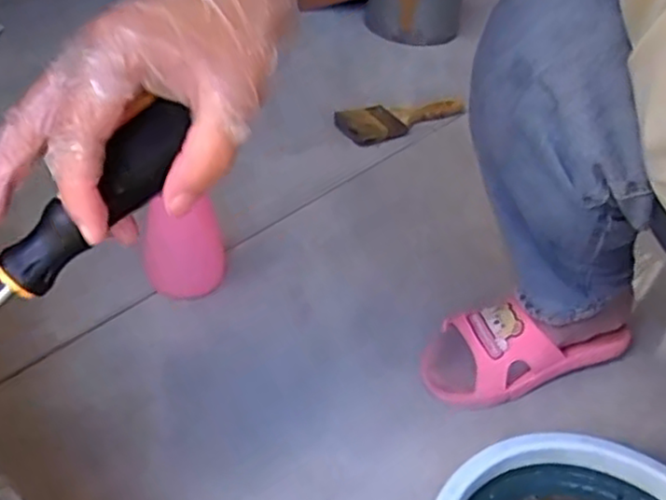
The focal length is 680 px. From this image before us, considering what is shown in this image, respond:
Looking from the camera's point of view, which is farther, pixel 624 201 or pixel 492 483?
pixel 492 483

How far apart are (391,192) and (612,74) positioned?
55.0 cm

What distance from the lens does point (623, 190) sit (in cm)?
37.6

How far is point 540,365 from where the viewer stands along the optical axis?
652 mm

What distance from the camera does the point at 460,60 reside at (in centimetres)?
124.5

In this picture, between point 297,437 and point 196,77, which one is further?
point 297,437

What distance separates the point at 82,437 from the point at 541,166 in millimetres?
428

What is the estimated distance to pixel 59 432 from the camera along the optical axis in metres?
0.573

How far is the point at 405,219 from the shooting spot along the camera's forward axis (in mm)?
833

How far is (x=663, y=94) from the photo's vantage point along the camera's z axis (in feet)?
0.923

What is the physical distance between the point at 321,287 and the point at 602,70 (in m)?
0.436

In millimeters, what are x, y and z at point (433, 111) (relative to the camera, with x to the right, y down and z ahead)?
(161, -222, 1095)

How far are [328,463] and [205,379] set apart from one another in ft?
0.453

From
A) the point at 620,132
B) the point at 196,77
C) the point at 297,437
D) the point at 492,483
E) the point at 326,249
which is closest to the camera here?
the point at 196,77

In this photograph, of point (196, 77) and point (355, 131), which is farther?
point (355, 131)

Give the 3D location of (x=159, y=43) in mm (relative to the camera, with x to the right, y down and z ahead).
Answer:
(-63, -75, 248)

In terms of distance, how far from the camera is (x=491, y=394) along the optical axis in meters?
0.644

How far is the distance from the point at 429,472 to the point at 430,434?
4.1 cm

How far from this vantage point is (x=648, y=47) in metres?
0.281

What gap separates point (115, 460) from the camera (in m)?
0.562

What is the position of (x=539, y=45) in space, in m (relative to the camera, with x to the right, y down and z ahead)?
(0.107, -0.106, 0.353)

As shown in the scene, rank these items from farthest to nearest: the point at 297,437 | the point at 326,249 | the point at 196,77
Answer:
the point at 326,249
the point at 297,437
the point at 196,77

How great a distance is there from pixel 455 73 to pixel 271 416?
0.840 metres
